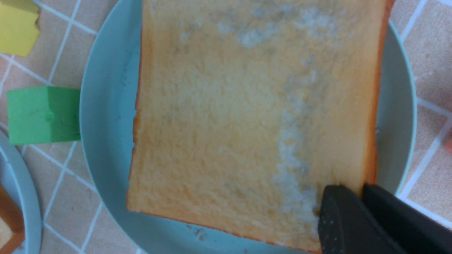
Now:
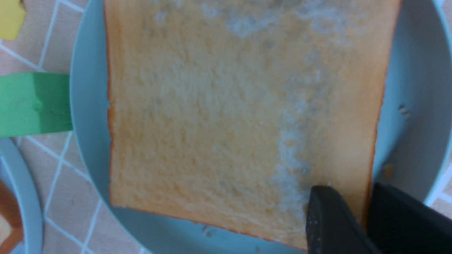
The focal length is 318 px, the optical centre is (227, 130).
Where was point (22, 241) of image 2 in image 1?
[19, 246]
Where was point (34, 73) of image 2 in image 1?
[48, 87]
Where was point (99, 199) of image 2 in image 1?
[99, 206]
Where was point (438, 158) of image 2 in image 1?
[401, 168]
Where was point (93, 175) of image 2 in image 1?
[96, 182]
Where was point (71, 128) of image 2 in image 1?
[78, 138]
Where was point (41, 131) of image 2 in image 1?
[52, 140]
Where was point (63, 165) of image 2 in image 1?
[66, 173]
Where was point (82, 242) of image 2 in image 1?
[79, 247]
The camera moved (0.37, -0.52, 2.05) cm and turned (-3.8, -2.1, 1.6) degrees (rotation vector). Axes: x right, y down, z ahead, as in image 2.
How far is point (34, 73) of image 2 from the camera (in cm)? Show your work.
Match in image 1: (48, 87)
Lens distortion: small
Without the rotation = (48, 87) rotated by (3.8, 2.1, -1.6) degrees = (60, 71)
Shift in x = 60 − 34 = 26 px
Pixels from centre = 60 − 227 = -167 px
Depth = (focal length × move right − pixels from centre × move ahead) / shift = (318 × 0.37 − (-167) × 2.05) / 26 = (117.66 − (-342.35)) / 26 = 460.01 / 26 = 17.7 cm
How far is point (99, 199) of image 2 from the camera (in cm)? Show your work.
Match in image 1: (99, 206)
Lens distortion: small
Without the rotation = (99, 206) rotated by (3.8, 2.1, -1.6) degrees = (116, 186)
Shift in x = 116 − 99 = 17 px
Pixels from centre = 116 − 227 = -111 px
Depth = (focal length × move right − pixels from centre × move ahead) / shift = (318 × 0.37 − (-111) × 2.05) / 17 = (117.66 − (-227.55)) / 17 = 345.21 / 17 = 20.3 cm
